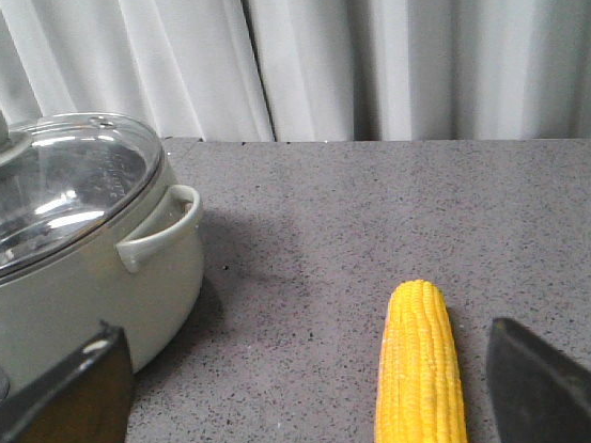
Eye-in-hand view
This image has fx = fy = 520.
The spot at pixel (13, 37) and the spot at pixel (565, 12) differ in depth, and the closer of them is the spot at pixel (565, 12).
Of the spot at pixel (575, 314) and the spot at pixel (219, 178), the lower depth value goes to the spot at pixel (575, 314).
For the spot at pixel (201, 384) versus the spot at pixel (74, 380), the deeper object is the spot at pixel (201, 384).
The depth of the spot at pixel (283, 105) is 67.3 centimeters.
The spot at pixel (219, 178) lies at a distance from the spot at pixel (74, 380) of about 55.2 centimeters.
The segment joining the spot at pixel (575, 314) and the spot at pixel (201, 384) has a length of 27.8 centimeters.
